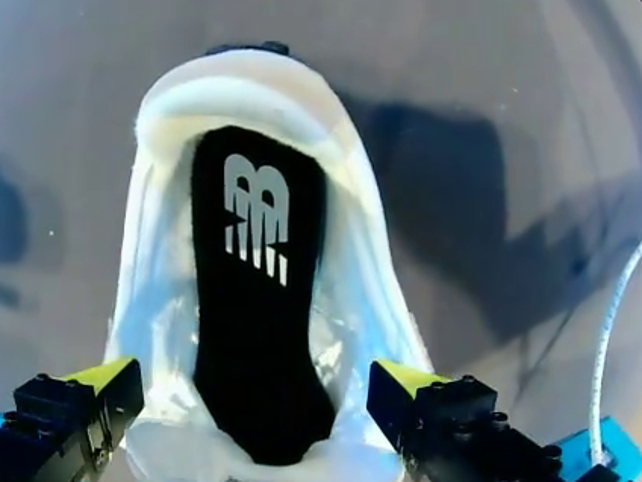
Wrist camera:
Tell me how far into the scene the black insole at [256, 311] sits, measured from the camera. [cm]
14.8cm

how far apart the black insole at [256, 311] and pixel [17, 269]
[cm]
20.7cm

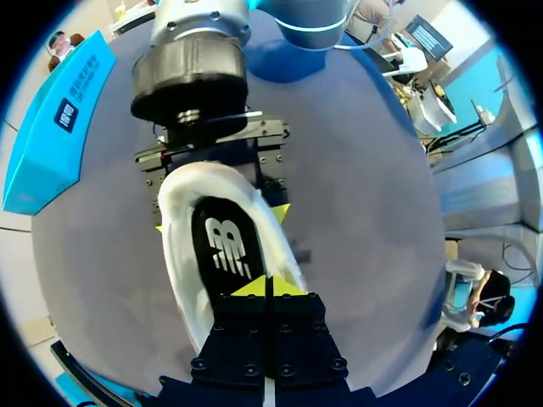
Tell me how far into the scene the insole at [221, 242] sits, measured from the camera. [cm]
14.9cm

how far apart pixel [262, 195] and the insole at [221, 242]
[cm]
5.3cm

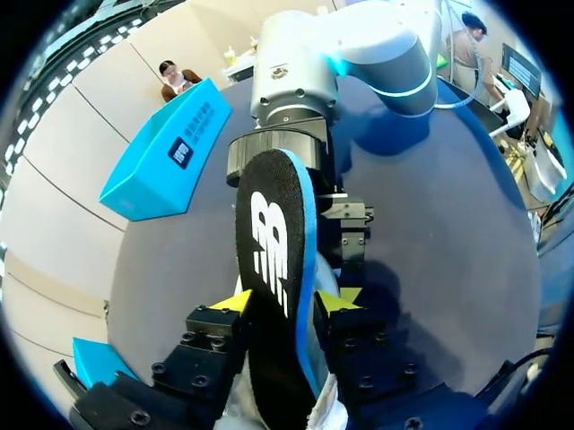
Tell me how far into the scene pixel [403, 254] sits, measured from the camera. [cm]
18.3cm

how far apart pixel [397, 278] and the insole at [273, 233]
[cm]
16.4cm

